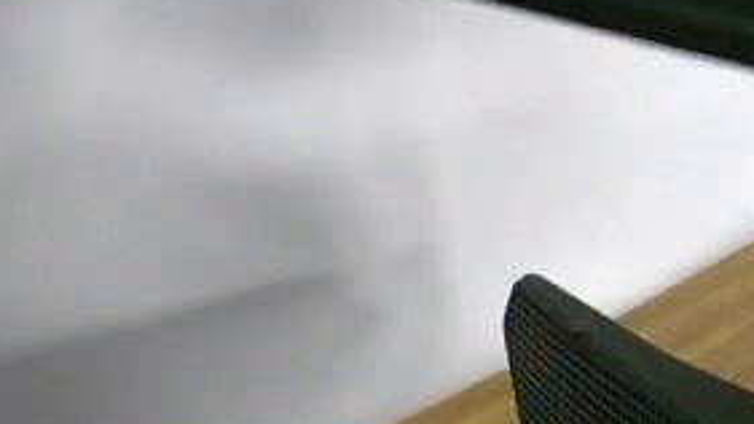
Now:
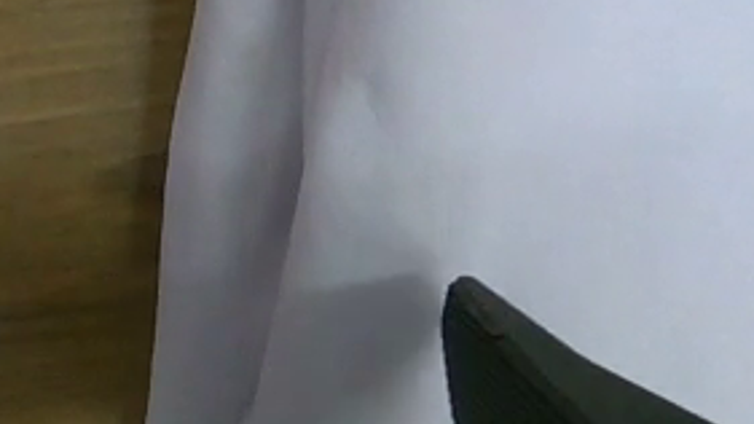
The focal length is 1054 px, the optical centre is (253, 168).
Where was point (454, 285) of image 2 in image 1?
on the gripper
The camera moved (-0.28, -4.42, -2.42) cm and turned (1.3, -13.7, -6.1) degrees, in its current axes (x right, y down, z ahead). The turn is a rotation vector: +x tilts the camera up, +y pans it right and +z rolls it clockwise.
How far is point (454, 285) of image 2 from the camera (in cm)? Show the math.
In image 1: it moves with the camera, so can't triangulate
Depth ~ 14.3 cm
